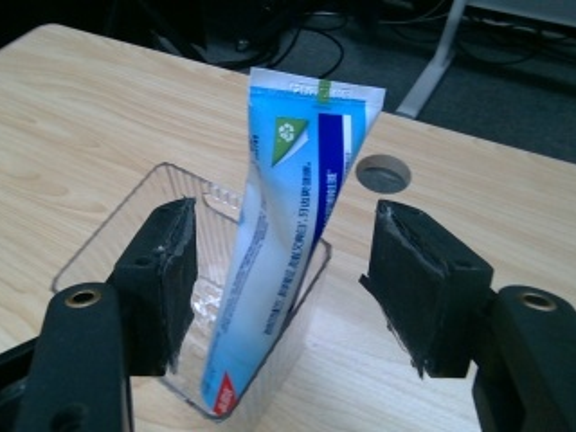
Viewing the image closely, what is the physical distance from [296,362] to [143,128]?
29.0 cm

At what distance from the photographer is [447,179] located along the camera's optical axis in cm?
36.3

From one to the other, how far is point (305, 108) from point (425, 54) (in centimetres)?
168.5

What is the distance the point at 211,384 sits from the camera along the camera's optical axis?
20.0 centimetres

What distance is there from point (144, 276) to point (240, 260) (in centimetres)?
10.4

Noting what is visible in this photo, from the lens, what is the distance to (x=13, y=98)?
1.459 feet

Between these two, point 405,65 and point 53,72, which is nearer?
point 53,72

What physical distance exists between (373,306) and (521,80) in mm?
1558

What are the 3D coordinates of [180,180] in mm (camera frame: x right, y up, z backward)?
(-60, 20, -216)

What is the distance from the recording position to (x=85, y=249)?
0.623 feet

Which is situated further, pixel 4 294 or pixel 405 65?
pixel 405 65

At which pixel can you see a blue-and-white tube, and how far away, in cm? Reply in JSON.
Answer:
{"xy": [287, 234], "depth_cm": 14.5}

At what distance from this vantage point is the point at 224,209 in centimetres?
21.6

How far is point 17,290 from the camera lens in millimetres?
291

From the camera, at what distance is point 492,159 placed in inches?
14.92

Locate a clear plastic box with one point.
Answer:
[143, 204]

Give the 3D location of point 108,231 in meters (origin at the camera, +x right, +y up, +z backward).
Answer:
(-0.095, -0.008, -0.199)

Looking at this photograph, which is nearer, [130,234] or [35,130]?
[130,234]

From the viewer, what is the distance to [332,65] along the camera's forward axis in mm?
1568
